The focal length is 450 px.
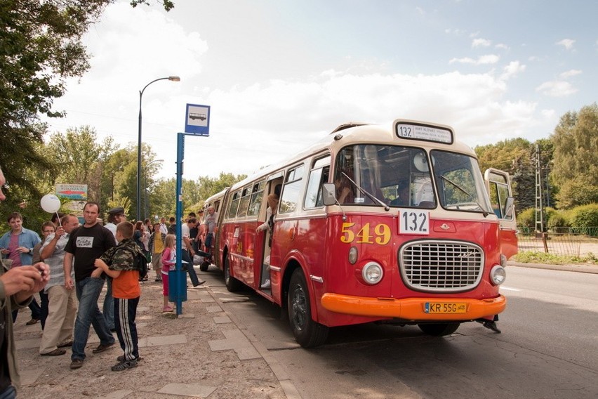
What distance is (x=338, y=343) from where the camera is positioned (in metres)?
6.26

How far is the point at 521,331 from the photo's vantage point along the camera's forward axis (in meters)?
6.86

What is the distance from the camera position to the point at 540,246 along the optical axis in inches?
901

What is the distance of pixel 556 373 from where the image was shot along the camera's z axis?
4.96 m

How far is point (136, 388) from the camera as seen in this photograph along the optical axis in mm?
4523

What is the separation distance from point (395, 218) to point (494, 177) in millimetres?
2373

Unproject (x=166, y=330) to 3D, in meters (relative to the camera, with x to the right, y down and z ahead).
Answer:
(-2.04, 2.02, 6.89)

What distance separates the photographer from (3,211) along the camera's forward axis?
599 inches

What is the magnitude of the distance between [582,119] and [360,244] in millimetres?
61695

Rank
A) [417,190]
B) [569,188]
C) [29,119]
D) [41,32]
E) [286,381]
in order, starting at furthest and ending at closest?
[569,188], [29,119], [41,32], [417,190], [286,381]

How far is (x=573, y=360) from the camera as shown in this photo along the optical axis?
5434mm

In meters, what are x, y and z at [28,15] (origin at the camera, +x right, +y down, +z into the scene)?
(-7.14, -4.84, 11.78)

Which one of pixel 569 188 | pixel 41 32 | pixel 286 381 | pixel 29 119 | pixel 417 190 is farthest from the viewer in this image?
pixel 569 188

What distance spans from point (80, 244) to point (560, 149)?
208 feet

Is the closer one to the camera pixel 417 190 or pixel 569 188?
pixel 417 190

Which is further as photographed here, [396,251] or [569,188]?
[569,188]

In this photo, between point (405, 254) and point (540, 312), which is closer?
point (405, 254)

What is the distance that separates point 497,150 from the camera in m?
76.1

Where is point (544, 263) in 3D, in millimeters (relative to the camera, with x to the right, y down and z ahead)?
(10004, 2591, 18203)

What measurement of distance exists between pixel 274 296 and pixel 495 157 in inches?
2993

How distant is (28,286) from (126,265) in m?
3.32

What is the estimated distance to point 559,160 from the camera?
5750cm

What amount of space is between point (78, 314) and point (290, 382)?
278 cm
